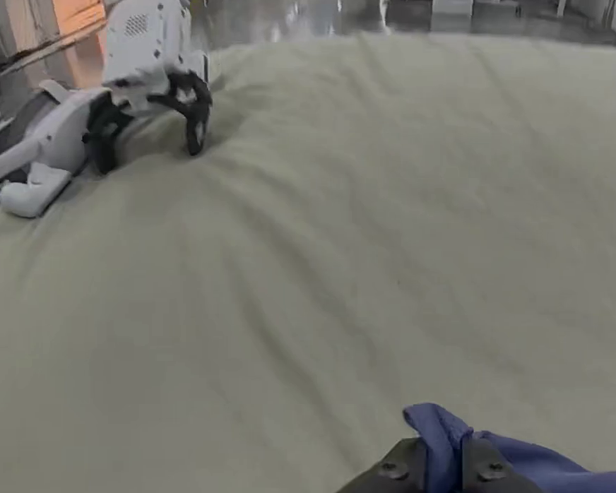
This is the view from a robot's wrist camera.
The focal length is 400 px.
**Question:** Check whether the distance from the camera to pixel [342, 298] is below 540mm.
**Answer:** Yes

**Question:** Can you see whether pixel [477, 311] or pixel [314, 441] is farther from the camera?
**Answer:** Pixel [477, 311]

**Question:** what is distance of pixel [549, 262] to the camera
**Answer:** Approximately 274mm

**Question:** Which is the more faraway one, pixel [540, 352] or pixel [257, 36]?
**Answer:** Pixel [257, 36]

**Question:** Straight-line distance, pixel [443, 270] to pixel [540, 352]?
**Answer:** Approximately 96mm

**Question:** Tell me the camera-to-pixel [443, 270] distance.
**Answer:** Approximately 289mm

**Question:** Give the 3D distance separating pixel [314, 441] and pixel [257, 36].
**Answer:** Approximately 3063mm

